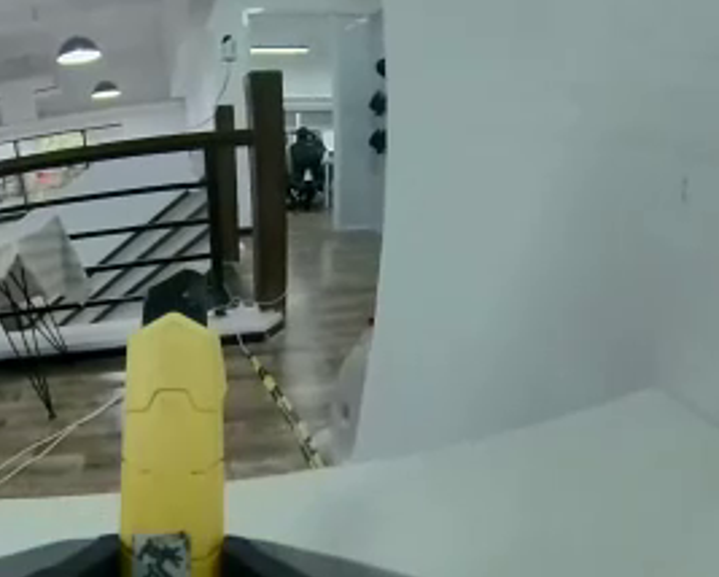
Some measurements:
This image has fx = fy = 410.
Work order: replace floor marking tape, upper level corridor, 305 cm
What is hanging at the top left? two ceiling lamps
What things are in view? railing, ceiling lamps, white wall, wooden floor, cables, yellow gripper part
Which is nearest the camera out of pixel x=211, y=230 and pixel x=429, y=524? I'd say pixel x=429, y=524.
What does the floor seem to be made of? The floor seems to be made of wood or wood-look planks.
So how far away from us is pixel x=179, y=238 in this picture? I'd estimate 2.05 m.
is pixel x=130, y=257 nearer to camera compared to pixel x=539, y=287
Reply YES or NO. NO
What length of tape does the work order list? 305 cm
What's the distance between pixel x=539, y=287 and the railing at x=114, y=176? My estimate is 2.03 m.
